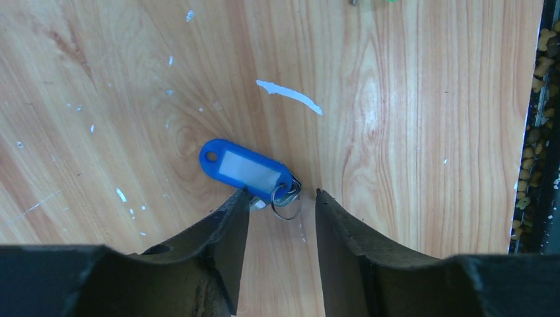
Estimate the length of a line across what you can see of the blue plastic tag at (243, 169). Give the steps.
Physical span ≈ 4.8 cm
Endpoints: (201, 151), (289, 189)
Apparent span = √((289 − 201)² + (189 − 151)²) = 96 px
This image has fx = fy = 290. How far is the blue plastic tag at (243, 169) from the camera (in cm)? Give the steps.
Distance = focal length × physical span / apparent span = 290 × 4.8 / 96 = 14.5 cm
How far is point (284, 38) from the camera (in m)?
0.12
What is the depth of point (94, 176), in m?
0.15
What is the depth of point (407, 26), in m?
0.12
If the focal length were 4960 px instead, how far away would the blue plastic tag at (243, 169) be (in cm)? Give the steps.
Distance = focal length × physical span / apparent span = 4960 × 4.8 / 96 = 248.0 cm
